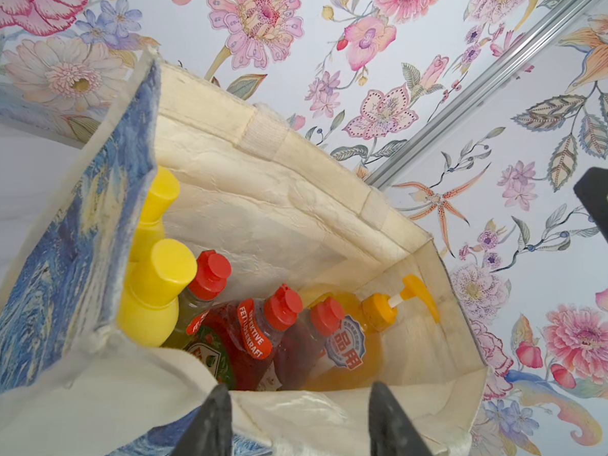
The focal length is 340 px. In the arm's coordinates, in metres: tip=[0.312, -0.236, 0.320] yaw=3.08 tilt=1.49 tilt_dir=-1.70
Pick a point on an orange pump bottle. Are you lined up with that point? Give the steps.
Orange pump bottle: at (379, 313)
Where the gripper would land if lowered vertically: below the image
Offset right in the image ≈ 0.189 m
Offset up in the image ≈ 0.197 m
Image right, in the arm's axes = (cos(yaw), sin(yaw)) = (cos(3.08), sin(3.08)) = (-0.998, 0.062)
Image up, in the arm's axes = (-sin(yaw), cos(yaw)) = (-0.062, -0.998)
Move = offset right × image right + offset up × image up = 0.189 × (-0.998, 0.062) + 0.197 × (-0.062, -0.998) = (-0.201, -0.185) m
Target = tip + move = (0.312, -0.236) + (-0.201, -0.185) = (0.111, -0.421) m
Length of the move = √((-0.201)² + (-0.185)²) = 0.273 m
Lined up (within 0.02 m)? 0.273 ≥ 0.02, so no
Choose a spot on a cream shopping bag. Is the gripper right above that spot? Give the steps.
Cream shopping bag: at (295, 207)
Where the gripper would land if lowered vertically: below the image
Offset right in the image ≈ 0.050 m
Offset up in the image ≈ 0.218 m
Image right, in the arm's axes = (cos(yaw), sin(yaw)) = (cos(3.08), sin(3.08)) = (-0.998, 0.062)
Image up, in the arm's axes = (-sin(yaw), cos(yaw)) = (-0.062, -0.998)
Move = offset right × image right + offset up × image up = 0.050 × (-0.998, 0.062) + 0.218 × (-0.062, -0.998) = (-0.063, -0.214) m
Target = tip + move = (0.312, -0.236) + (-0.063, -0.214) = (0.249, -0.450) m
Length of the move = √((-0.063)² + (-0.214)²) = 0.223 m
Lined up (within 0.02 m)? 0.223 ≥ 0.02, so no
